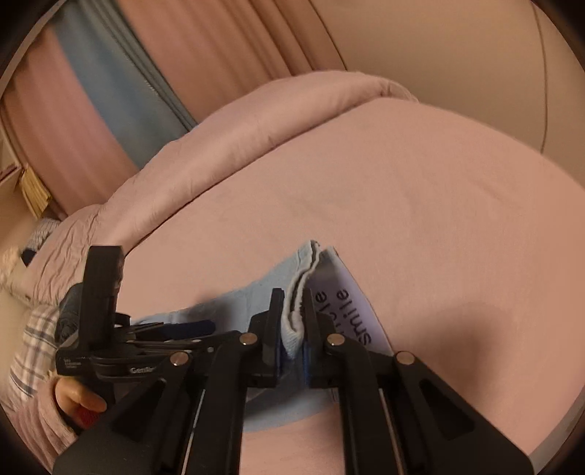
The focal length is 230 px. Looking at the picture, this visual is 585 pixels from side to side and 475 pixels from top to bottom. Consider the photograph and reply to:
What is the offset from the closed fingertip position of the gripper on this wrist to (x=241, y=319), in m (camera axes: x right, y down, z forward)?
(-0.050, 0.041, 0.072)

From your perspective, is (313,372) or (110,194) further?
(110,194)

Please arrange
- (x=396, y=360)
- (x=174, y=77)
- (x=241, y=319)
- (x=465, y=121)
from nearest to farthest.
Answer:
(x=396, y=360) < (x=241, y=319) < (x=465, y=121) < (x=174, y=77)

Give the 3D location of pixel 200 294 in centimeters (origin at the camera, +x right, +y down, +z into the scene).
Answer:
(-12.6, 7.7, 28.5)

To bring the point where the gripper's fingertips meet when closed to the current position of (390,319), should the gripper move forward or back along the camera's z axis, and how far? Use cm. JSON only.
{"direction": "forward", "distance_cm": 3.0}

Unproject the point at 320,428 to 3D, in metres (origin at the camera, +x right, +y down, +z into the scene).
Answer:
(0.020, 0.140, 0.120)

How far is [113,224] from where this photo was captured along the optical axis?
2.153 ft

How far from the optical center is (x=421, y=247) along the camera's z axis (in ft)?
0.612

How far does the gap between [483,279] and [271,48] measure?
4.245ft

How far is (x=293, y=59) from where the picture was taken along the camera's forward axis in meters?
0.936

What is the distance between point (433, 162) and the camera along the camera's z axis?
24.9cm

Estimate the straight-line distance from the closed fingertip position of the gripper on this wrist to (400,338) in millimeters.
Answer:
92

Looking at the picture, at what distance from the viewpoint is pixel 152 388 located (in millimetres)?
48

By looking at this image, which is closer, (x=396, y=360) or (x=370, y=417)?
(x=370, y=417)

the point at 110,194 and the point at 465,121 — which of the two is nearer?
the point at 465,121

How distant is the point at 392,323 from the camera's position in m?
0.156

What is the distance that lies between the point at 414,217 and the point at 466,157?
0.470ft

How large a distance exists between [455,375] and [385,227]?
0.161 m

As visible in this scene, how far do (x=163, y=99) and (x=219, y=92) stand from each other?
309 millimetres

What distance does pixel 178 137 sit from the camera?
1.003 meters

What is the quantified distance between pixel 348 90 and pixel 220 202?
15.97 inches

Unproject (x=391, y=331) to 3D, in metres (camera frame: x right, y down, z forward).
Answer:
(0.077, 0.072, 0.153)

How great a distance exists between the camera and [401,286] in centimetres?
17.3

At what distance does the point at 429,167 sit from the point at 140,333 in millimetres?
367

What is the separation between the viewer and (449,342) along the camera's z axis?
124mm

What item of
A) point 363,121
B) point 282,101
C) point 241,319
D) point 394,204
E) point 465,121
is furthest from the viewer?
point 282,101

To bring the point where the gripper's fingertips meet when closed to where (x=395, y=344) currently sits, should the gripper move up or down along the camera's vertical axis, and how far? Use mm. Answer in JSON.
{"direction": "down", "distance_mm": 44}
